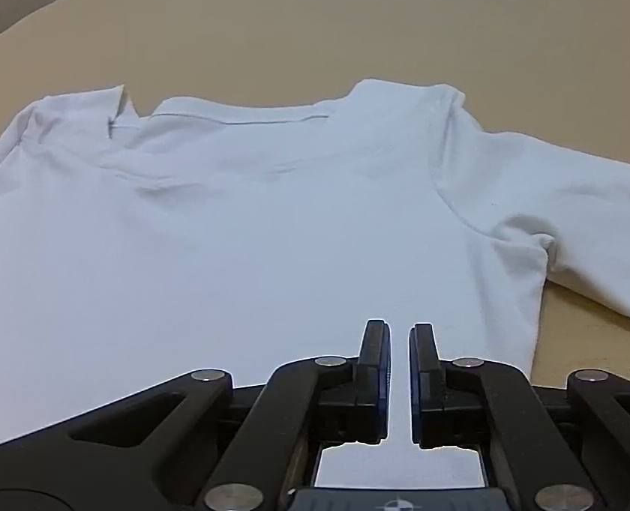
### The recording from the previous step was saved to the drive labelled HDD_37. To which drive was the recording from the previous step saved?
The recording was saved to the drive labelled HDD_37.

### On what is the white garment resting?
The white garment is resting on a plain tan surface.

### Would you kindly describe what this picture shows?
The picture shows a plain white shirt spread on a tan surface, with the two dark fingers of a gripper visible in the foreground.

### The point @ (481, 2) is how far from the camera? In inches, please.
23.9 inches

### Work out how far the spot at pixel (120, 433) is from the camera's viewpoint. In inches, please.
3.2 inches

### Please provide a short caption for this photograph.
A black robotic gripper is positioned over a white garment laid out on a tan surface.

